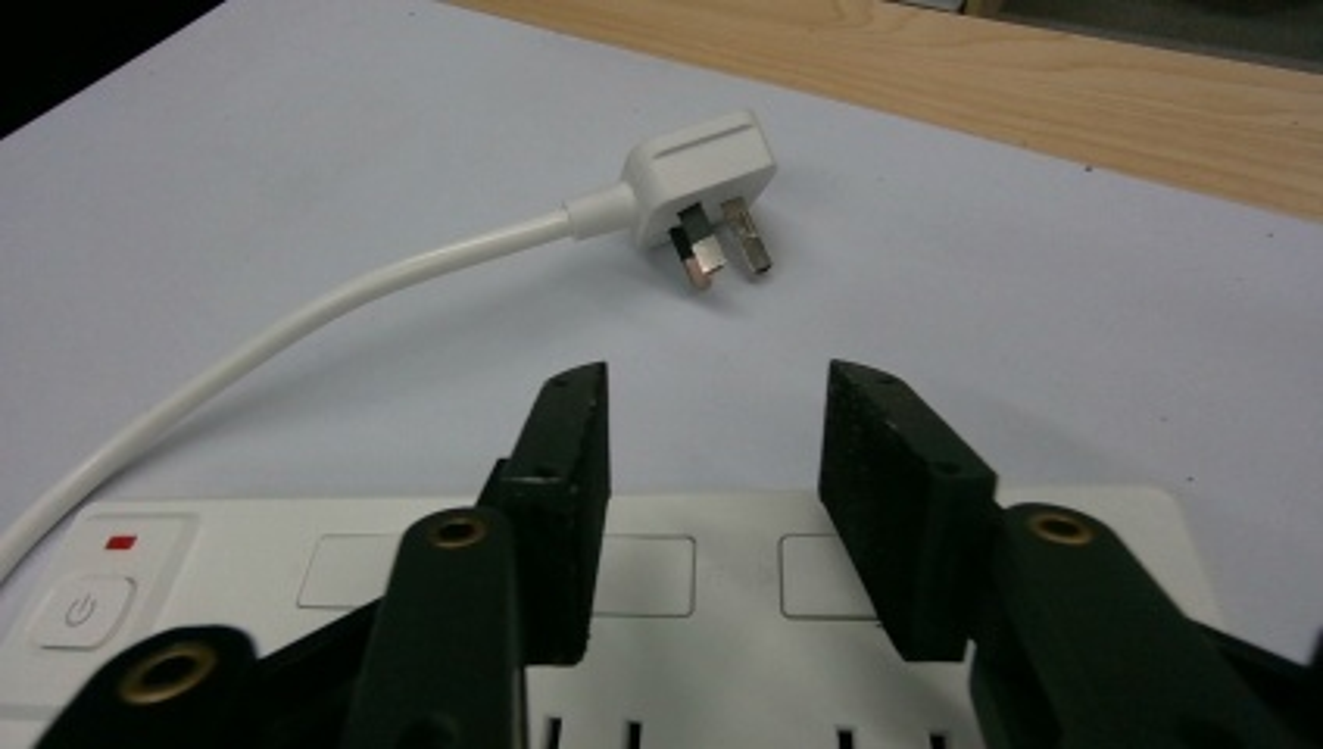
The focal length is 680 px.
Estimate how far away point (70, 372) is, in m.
0.209
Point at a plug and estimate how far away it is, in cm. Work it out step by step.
Pixel: (700, 170)
Edges: (656, 140), (702, 289)
Size in pixels = sqrt((702 - 656)**2 + (289 - 140)**2) = 156 px
Physical size ~ 3.9 cm
Distance from the camera = focal length * physical size / size in pixels = 680 * 3.9 / 156 = 17.0 cm
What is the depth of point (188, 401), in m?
0.173
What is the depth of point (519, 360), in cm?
18.1
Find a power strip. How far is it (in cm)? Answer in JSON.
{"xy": [741, 656], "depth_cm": 10.6}
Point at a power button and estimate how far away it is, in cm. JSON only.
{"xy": [85, 607], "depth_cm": 12.9}
